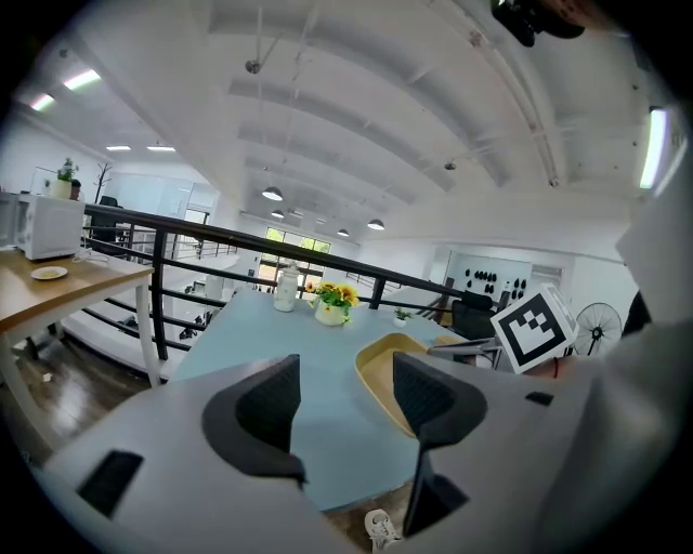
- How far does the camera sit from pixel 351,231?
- 690.2 cm
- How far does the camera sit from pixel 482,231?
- 294.8 cm
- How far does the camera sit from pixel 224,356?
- 27.8 cm
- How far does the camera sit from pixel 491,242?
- 275.9 cm
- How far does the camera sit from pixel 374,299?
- 116.5 cm
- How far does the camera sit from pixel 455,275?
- 510.1 cm
